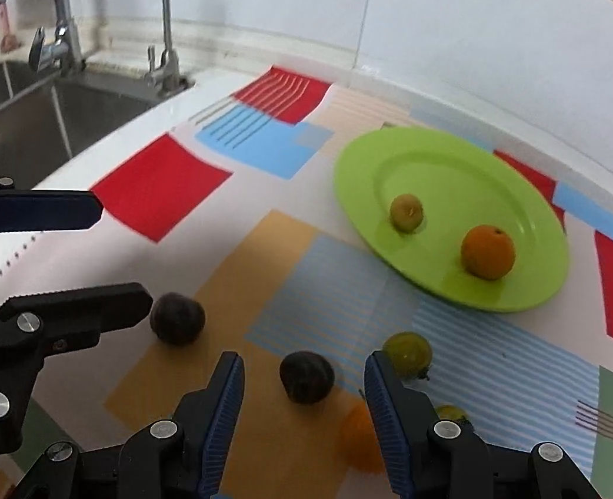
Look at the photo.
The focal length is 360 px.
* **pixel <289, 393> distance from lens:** 6.7 inches
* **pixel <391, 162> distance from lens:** 12.6 inches
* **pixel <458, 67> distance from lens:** 13.5 inches
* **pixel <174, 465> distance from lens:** 2.6 inches
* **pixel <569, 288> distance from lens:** 10.2 inches
